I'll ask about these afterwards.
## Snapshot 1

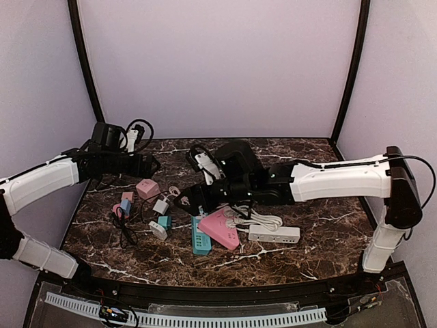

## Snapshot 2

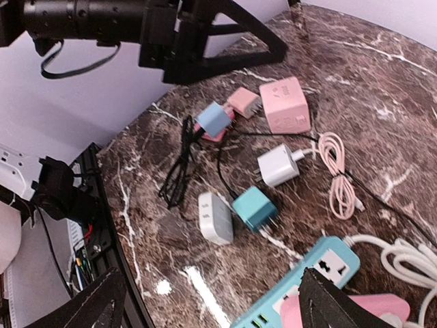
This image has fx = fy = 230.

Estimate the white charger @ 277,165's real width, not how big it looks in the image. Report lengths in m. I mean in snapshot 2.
0.05 metres, roughly.
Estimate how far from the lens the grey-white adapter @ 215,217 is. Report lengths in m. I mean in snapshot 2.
I'd say 0.26 metres.
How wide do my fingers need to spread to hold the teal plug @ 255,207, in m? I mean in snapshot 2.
My estimate is 0.04 metres.
